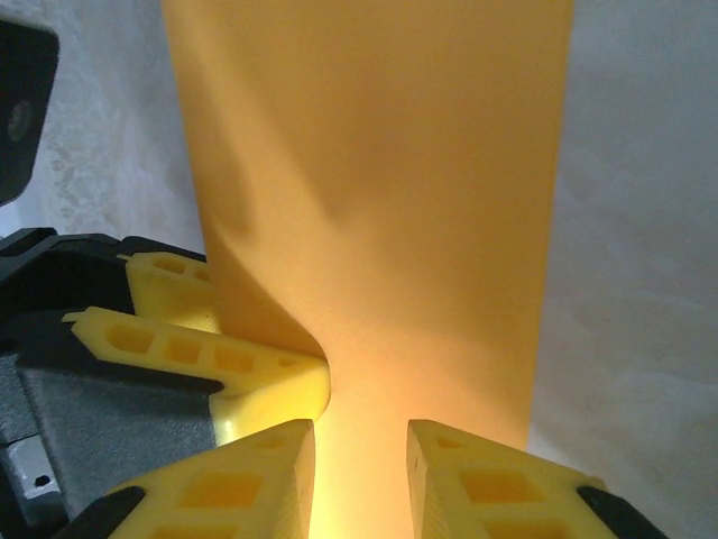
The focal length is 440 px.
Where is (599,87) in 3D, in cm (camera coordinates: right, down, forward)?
(3.9, -3.0, 7.1)

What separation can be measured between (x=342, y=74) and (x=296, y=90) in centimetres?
1.1

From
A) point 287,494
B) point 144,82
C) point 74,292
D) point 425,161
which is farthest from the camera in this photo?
point 144,82

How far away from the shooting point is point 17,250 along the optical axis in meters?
0.134

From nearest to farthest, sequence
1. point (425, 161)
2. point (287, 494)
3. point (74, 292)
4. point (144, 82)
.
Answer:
point (287, 494), point (425, 161), point (74, 292), point (144, 82)

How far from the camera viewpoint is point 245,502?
70 millimetres

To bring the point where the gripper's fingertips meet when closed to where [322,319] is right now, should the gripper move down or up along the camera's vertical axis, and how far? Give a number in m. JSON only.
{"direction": "up", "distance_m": 0.023}

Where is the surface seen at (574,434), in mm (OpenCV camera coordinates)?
(43, 32, 88)

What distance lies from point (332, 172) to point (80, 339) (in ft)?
0.217

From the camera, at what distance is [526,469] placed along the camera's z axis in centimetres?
6.8

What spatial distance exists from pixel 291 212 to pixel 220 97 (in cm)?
3.1

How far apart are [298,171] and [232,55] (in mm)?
30

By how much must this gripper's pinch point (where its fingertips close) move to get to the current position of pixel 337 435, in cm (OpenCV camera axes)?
(-0.7, 1.1, 3.4)

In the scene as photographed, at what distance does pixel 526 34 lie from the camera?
0.251ft

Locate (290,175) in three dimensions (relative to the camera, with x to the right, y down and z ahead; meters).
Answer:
(-0.017, -0.024, 0.107)

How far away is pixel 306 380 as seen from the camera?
0.112 m

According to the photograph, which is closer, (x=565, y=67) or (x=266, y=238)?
(x=565, y=67)

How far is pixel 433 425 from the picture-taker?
8.5 centimetres

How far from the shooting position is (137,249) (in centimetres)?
14.1

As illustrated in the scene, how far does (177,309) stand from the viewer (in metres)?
0.136

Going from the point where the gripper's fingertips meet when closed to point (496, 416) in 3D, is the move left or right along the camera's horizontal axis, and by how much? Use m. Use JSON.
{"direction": "right", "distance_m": 0.031}

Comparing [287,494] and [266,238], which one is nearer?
[287,494]

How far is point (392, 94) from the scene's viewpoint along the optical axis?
0.094 metres

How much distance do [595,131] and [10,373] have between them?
0.381ft

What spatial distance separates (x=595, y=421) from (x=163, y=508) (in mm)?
76

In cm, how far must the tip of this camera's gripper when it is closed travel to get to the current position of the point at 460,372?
2.8
